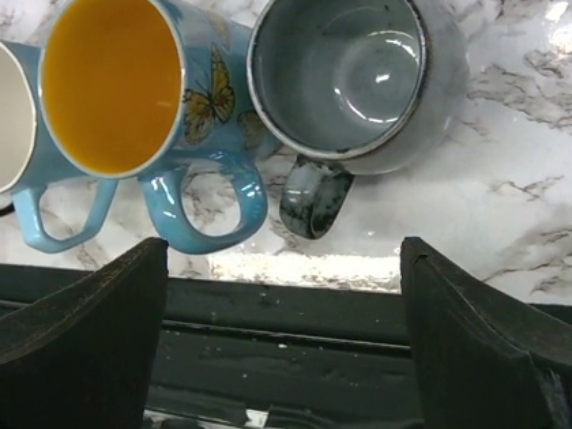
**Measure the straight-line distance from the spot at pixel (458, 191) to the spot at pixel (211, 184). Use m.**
~0.156 meters

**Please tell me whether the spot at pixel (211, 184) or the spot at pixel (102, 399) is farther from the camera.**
The spot at pixel (211, 184), it's more distant.

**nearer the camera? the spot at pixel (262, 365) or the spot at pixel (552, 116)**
the spot at pixel (552, 116)

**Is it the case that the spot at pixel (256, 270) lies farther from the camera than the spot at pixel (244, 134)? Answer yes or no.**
Yes

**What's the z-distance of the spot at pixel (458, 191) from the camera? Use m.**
The spot at pixel (458, 191) sits about 0.285 meters away.

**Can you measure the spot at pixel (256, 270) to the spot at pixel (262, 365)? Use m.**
Close to 0.064 meters.

